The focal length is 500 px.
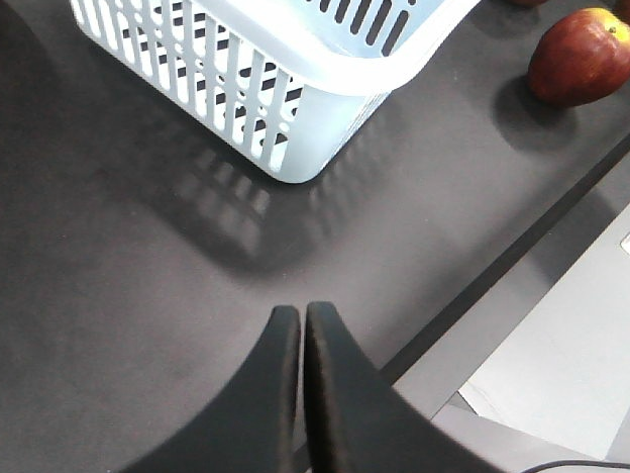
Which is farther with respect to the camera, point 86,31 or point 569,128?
point 569,128

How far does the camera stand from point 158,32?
28.9 centimetres

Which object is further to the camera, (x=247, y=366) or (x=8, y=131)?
(x=8, y=131)

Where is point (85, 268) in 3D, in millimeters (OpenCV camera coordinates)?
(-137, 19, 298)

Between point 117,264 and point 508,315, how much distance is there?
0.261 m

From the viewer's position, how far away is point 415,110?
413 mm

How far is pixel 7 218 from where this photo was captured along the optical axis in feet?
0.982

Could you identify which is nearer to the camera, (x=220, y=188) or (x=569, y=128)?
(x=220, y=188)

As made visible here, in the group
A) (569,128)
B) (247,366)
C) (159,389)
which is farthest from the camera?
(569,128)

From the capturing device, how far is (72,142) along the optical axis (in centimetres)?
32.7

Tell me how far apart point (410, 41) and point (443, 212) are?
17.6cm

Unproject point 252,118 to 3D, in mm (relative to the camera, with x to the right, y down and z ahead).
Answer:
(-37, -71, 295)

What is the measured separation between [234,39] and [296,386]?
194mm

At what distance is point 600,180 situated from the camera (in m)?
0.423

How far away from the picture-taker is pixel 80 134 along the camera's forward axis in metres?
0.330

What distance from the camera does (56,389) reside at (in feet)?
0.883

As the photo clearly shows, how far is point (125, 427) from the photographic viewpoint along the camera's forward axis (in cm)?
27.1

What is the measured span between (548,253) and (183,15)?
0.302m

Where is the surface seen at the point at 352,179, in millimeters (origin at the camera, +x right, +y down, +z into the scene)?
(29, -43, 370)

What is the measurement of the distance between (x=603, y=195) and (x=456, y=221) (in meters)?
0.136

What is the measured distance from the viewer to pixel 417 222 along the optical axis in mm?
370

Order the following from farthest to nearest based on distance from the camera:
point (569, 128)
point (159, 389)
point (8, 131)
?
point (569, 128), point (8, 131), point (159, 389)
